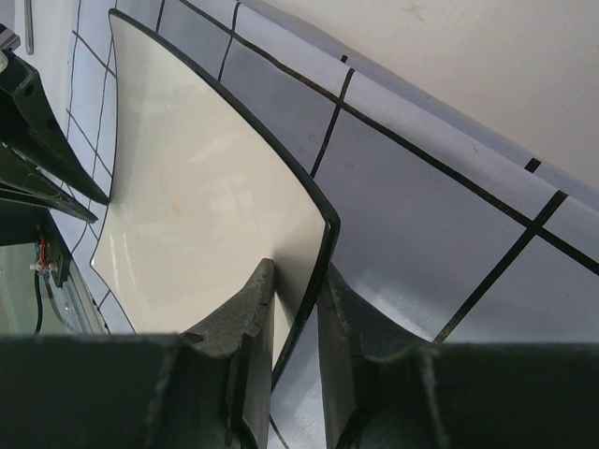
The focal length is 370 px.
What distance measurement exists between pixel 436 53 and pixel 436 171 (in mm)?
41

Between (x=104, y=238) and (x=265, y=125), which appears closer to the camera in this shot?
(x=265, y=125)

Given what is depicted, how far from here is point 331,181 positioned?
159 millimetres

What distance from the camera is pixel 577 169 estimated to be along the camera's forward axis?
102 mm

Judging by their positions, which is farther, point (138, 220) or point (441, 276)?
point (138, 220)

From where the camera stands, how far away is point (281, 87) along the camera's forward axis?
0.568ft

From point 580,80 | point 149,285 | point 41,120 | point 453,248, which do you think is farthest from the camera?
point 149,285

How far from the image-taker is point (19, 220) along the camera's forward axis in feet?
1.51

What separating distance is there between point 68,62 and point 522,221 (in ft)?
1.45

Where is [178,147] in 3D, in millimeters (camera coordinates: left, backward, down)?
(72, -211, -45)

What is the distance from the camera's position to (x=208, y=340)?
7.1 cm

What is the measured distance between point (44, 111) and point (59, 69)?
0.24m

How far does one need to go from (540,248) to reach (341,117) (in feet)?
0.29

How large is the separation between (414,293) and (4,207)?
1.684ft

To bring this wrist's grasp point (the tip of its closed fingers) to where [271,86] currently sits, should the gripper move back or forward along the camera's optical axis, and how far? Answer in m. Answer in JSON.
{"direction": "forward", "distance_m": 0.028}

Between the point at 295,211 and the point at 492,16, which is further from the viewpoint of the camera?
the point at 295,211

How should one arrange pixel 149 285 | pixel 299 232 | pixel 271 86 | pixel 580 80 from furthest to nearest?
pixel 149 285, pixel 271 86, pixel 299 232, pixel 580 80

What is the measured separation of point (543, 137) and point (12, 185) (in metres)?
0.27

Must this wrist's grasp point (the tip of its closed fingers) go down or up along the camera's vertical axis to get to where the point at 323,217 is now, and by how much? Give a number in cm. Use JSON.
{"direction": "up", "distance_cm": 1.9}

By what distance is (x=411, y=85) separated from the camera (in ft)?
0.43

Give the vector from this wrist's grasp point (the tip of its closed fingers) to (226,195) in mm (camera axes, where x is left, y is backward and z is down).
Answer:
(37, -36, -32)

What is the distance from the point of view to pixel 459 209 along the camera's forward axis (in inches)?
4.90

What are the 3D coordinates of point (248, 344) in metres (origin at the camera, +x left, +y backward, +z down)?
(0.010, -0.069, 0.023)

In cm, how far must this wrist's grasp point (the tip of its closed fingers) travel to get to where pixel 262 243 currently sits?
2.5

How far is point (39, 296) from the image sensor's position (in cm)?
55.4

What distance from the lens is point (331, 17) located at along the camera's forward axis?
15.3cm

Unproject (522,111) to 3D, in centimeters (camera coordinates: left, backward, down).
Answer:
(-6.7, -11.0, -3.4)
